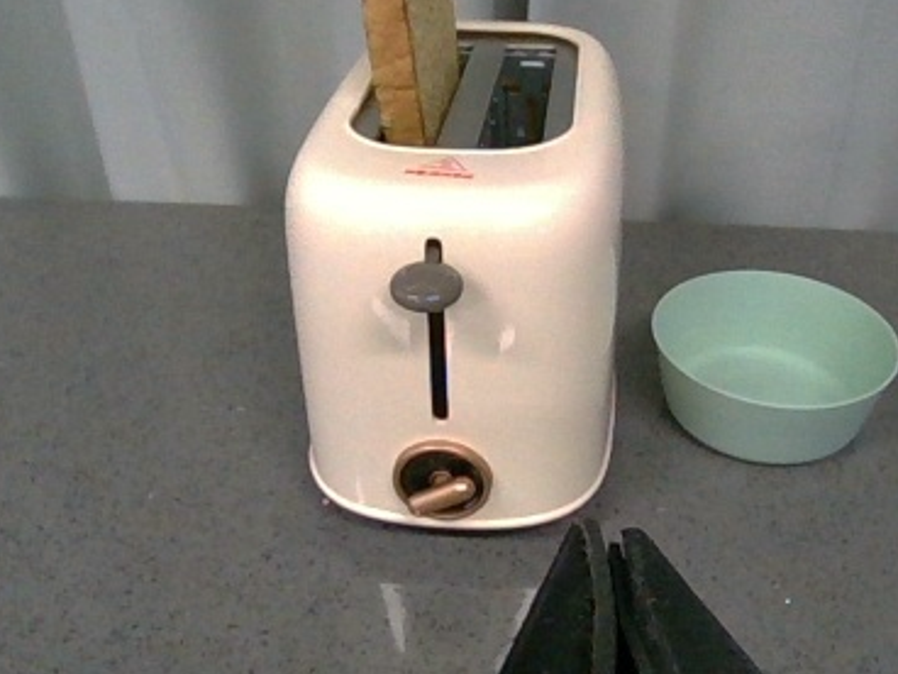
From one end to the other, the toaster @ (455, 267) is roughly 18.4 centimetres.
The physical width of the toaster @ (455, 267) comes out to 12.1 centimetres.
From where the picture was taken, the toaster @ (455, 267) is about 33.6 centimetres away.
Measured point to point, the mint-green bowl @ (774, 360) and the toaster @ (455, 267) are 25.9 centimetres apart.
